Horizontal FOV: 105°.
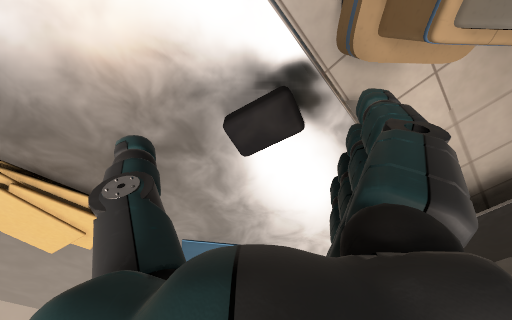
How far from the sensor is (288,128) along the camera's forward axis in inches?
8.12

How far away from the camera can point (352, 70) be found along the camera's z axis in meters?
1.00

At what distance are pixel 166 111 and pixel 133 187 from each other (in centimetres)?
14.0

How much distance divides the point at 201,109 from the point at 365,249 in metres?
0.21

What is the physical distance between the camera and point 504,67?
1.02 metres

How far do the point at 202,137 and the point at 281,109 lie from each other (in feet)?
0.34

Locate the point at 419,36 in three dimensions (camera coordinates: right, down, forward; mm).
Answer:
(466, -352, 563)

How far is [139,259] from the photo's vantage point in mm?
75

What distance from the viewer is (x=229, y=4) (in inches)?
6.72

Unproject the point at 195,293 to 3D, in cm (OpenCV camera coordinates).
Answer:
(-0.8, 1.8, 2.7)

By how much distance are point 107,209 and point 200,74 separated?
15.5cm

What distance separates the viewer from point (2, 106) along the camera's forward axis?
214 mm

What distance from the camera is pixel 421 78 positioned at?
1.03m

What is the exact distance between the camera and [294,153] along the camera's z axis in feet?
0.85

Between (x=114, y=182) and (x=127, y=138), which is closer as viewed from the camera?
(x=114, y=182)

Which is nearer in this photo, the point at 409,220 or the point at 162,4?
the point at 409,220

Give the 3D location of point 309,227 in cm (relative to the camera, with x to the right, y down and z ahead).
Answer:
(9.5, 12.0, 35.0)

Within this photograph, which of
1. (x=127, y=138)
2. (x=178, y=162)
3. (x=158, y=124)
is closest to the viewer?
(x=127, y=138)

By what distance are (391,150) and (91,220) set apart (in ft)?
1.21

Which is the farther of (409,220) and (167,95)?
(167,95)

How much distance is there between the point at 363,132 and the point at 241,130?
4.64 inches

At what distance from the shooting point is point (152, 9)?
0.561ft

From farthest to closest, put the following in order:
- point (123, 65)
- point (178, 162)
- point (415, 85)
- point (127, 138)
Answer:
point (415, 85) → point (178, 162) → point (123, 65) → point (127, 138)
